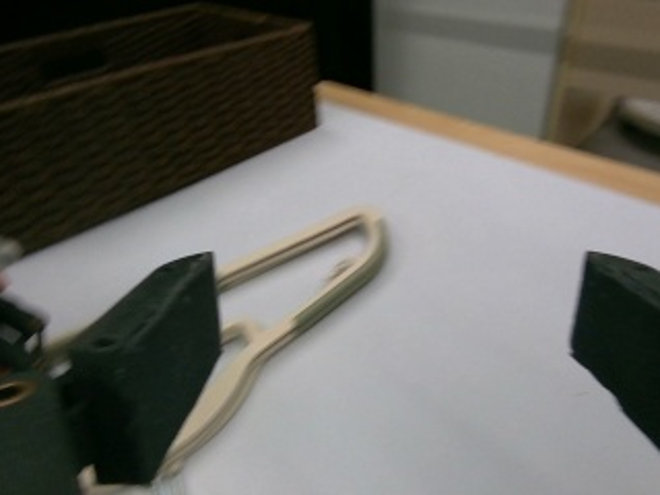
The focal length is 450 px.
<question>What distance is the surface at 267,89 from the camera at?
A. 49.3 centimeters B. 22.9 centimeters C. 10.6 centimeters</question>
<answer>A</answer>
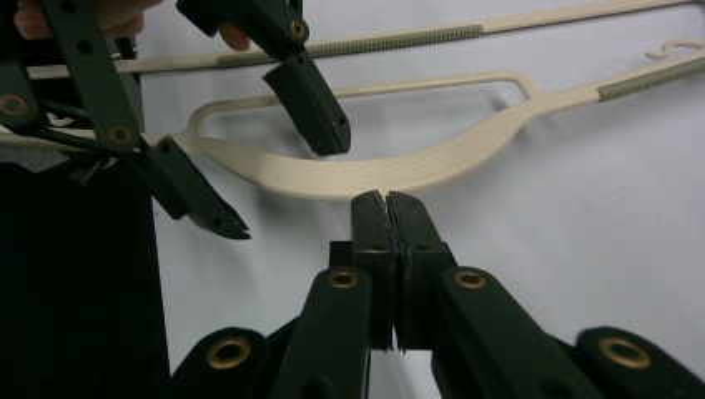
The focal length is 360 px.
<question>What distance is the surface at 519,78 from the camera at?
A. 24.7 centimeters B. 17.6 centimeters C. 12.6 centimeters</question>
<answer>B</answer>
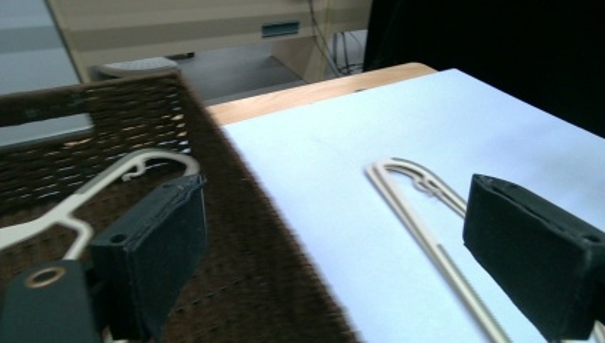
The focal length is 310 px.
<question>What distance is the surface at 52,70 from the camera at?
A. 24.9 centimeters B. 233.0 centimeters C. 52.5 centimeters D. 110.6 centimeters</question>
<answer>D</answer>
